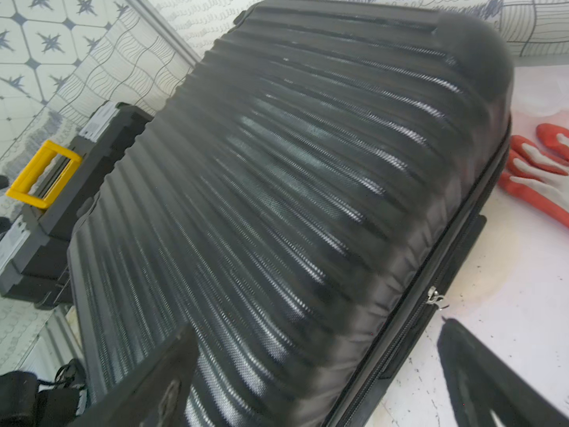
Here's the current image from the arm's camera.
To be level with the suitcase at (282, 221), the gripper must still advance 83 millimetres.
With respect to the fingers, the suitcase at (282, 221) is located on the left.
